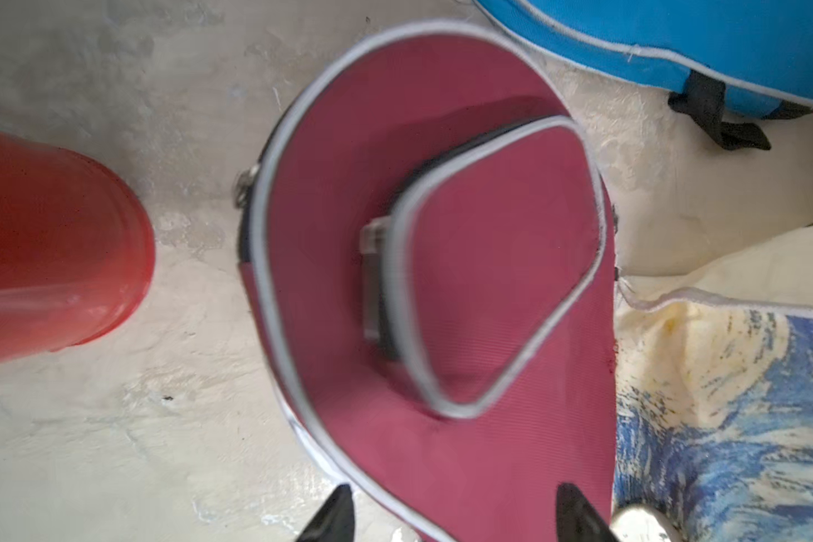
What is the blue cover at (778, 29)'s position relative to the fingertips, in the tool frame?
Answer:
18.6 centimeters to the right, 11.6 centimeters up and 19.4 centimeters forward.
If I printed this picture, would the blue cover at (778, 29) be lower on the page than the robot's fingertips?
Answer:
No.
